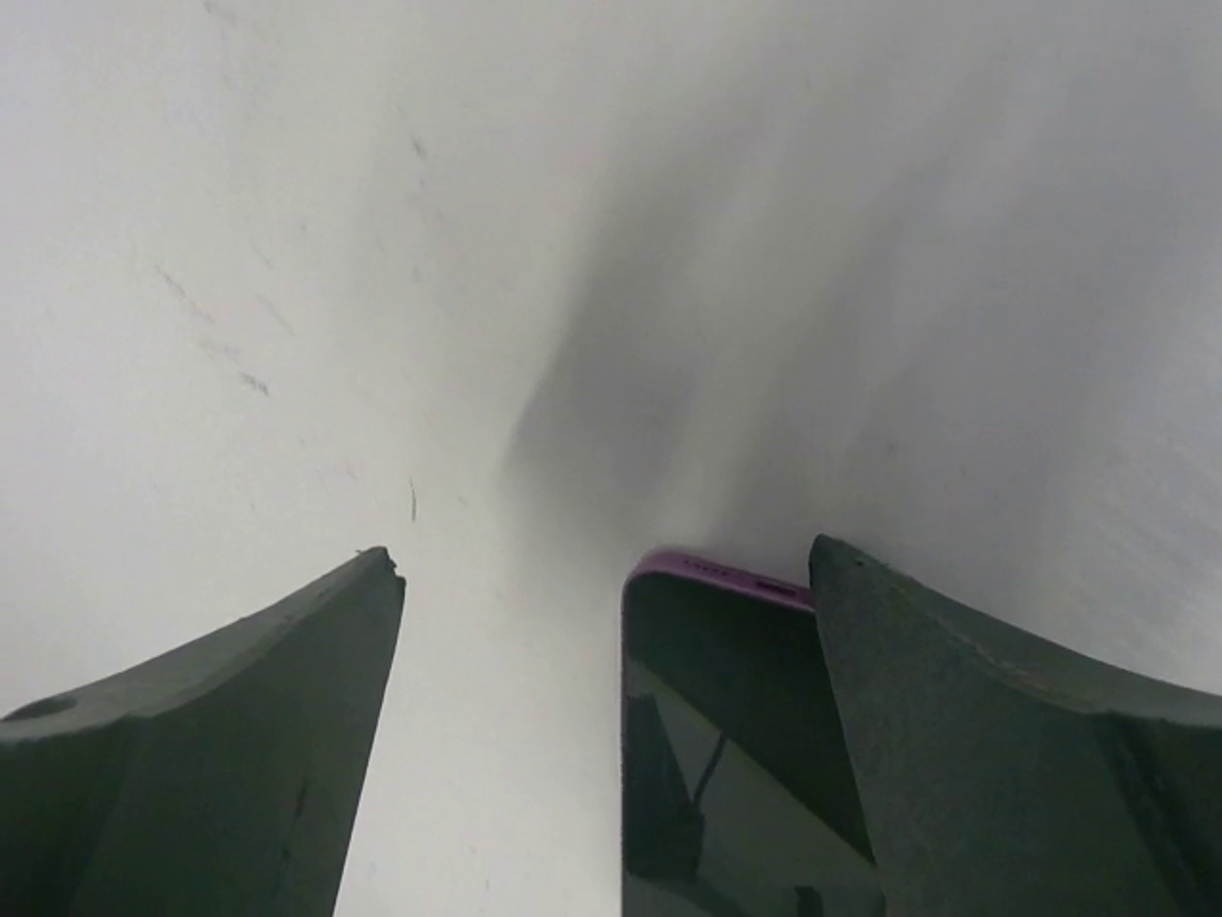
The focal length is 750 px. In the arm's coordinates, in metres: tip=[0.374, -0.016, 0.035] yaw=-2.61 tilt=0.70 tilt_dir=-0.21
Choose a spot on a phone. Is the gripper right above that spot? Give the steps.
Phone: pixel (745, 822)
Spot straight below the gripper: (666, 506)
Offset right in the picture ≈ 0.027 m
Offset up in the picture ≈ -0.080 m
Picture right, in the arm's axes = (cos(yaw), sin(yaw)) = (cos(-2.61), sin(-2.61)) = (-0.862, -0.507)
Picture up, in the arm's axes = (-sin(yaw), cos(yaw)) = (0.507, -0.862)
Move = offset right × picture right + offset up × picture up = 0.027 × (-0.862, -0.507) + (-0.080) × (0.507, -0.862) = (-0.064, 0.055) m
Target = tip + move = (0.374, -0.016) + (-0.064, 0.055) = (0.310, 0.039) m
Distance to move = √((-0.064)² + 0.055²) = 0.084 m
Lined up (within 0.02 m)? 0.084 ≥ 0.02, so no
